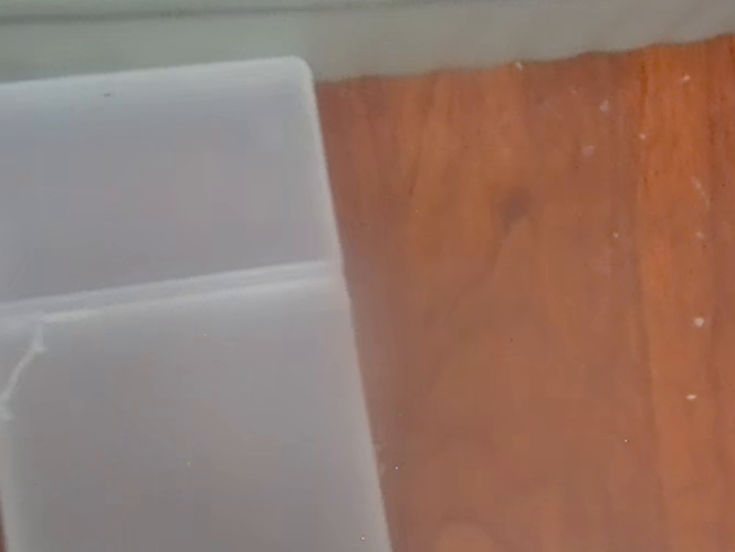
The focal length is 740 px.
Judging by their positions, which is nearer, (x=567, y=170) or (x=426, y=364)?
(x=426, y=364)

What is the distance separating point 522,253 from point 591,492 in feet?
0.186

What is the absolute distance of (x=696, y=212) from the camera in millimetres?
200

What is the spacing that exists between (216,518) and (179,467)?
12 mm

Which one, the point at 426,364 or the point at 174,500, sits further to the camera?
the point at 426,364

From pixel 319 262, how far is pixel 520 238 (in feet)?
0.185

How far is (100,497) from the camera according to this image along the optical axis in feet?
0.455

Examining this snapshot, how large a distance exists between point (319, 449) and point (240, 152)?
0.196ft

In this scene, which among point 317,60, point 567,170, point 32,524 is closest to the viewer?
point 32,524

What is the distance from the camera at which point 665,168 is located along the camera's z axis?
0.201 meters

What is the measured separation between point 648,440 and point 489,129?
81 millimetres

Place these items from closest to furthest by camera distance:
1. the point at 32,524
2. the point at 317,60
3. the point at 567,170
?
the point at 32,524 < the point at 317,60 < the point at 567,170

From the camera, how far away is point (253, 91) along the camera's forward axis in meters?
0.163

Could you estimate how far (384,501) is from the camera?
0.163m

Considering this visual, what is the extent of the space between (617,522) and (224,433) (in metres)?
0.096

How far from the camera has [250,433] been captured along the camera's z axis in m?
0.148

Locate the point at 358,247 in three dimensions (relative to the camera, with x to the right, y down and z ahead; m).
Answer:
(-0.002, -0.005, 0.179)

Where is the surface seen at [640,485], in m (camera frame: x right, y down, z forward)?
(0.066, 0.048, 0.177)

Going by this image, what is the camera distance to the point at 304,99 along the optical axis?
165 mm

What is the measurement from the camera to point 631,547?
17.2cm

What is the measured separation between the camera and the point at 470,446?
0.172 m

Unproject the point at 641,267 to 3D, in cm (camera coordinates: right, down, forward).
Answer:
(6.8, 0.0, 19.2)

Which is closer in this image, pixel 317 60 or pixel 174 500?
pixel 174 500
